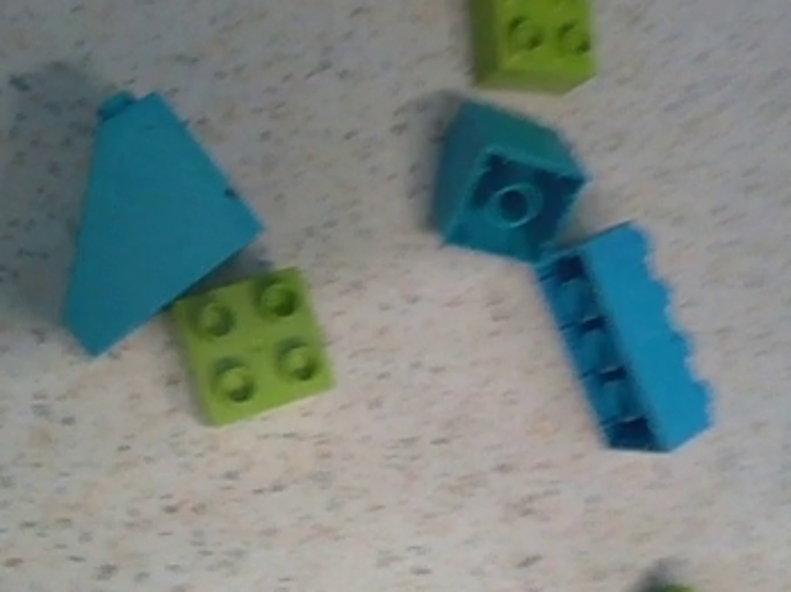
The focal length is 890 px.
Sweeping a sheet leftward across the whole view, which ends up covered last: the blue square brick at (507,181) or the blue sloped brick at (147,224)?
Answer:
The blue sloped brick.
If the arm must stay on the far side of the blue sloped brick at (147,224) from the blue square brick at (507,181), which side of the blue sloped brick at (147,224) should it be on, right or left?
Answer:
Left.
Which way should a virtual pan shift the view, right or left, so that the small green brick at (254,344) drifts toward the edge?
Answer:
Right.
Of two statements, 'the long blue brick at (625,340) is left of the centre' and 'the long blue brick at (625,340) is right of the centre', which is false, the first or the second?
Answer:
The first.
